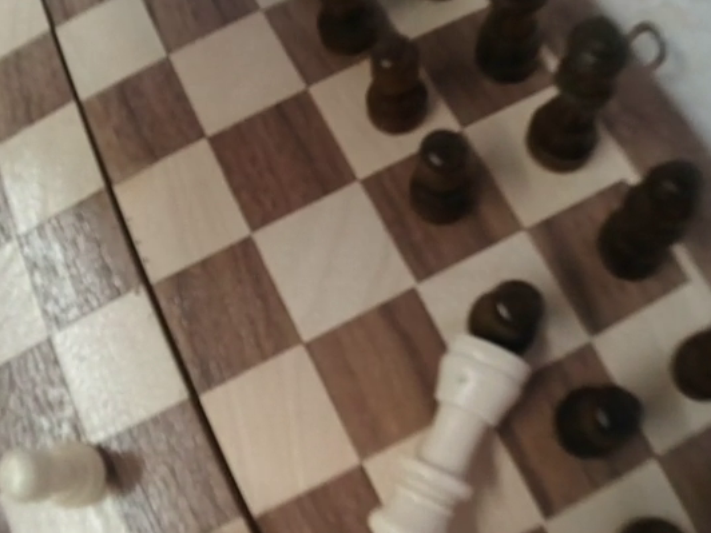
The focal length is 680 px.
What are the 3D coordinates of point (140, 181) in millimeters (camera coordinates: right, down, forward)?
(-56, -23, 175)

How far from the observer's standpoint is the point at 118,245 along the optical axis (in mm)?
170

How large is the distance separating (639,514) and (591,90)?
9.3 centimetres

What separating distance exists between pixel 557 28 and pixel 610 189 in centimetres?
4.9

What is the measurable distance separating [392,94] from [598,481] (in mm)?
100

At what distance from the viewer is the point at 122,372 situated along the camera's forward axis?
0.526 feet

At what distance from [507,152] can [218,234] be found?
2.96 inches

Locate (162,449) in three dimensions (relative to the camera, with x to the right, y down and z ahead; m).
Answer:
(-0.045, 0.043, 0.154)

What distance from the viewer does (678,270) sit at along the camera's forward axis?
0.156m

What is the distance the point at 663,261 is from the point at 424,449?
0.232ft

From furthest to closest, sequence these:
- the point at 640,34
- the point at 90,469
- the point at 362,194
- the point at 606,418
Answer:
the point at 640,34
the point at 362,194
the point at 90,469
the point at 606,418

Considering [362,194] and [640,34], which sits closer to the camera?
[362,194]

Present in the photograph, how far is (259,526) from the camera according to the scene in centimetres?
14.7

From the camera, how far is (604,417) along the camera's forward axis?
4.84 inches

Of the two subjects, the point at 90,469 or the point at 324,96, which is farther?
the point at 324,96

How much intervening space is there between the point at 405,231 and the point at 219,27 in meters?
0.082

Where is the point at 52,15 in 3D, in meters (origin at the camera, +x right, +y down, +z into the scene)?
(-0.094, -0.079, 0.195)

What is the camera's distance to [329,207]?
0.168 m

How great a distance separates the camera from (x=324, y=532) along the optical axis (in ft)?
0.477

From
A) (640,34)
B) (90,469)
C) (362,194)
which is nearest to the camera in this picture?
(90,469)

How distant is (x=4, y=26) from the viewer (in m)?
0.197

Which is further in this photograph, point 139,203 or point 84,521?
point 139,203

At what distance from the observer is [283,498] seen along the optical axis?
14.8 centimetres
